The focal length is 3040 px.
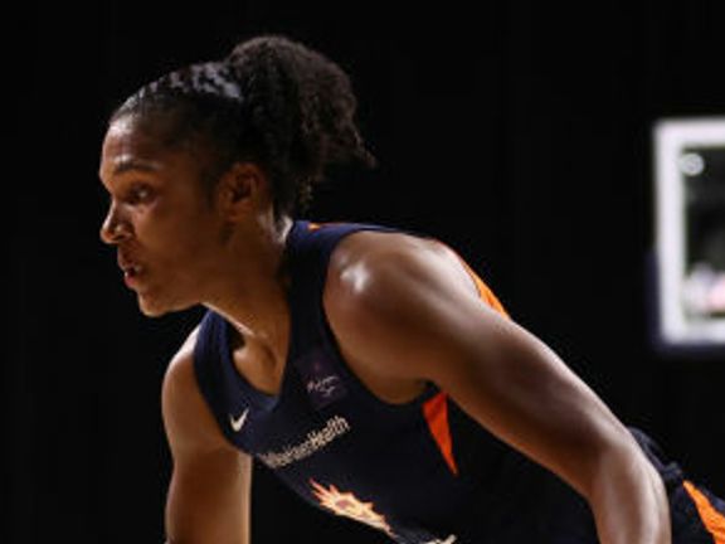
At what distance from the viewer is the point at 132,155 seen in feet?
12.4

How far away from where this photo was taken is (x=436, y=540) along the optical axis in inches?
155

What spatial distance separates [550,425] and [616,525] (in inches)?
6.5

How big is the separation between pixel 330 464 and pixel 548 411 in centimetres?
67

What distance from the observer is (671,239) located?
36.2 ft

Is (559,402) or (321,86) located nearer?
(559,402)

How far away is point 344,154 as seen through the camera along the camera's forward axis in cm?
406

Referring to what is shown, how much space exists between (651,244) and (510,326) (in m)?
7.75

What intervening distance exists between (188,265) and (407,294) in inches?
20.7

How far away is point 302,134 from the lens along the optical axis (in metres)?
3.92

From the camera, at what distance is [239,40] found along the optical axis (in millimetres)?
11128

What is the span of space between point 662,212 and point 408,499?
7319mm

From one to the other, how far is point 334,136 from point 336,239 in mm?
279

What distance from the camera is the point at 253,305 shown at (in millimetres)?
3907

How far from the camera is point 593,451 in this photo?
3206 millimetres

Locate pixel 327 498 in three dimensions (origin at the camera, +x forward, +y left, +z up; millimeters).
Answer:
(4051, 46, -301)

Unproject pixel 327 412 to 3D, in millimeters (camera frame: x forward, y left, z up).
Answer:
(3731, 42, -172)

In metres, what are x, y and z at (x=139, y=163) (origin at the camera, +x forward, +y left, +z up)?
(3.76, 0.28, 0.13)

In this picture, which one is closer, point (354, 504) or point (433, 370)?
point (433, 370)

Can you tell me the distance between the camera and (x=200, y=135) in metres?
3.80
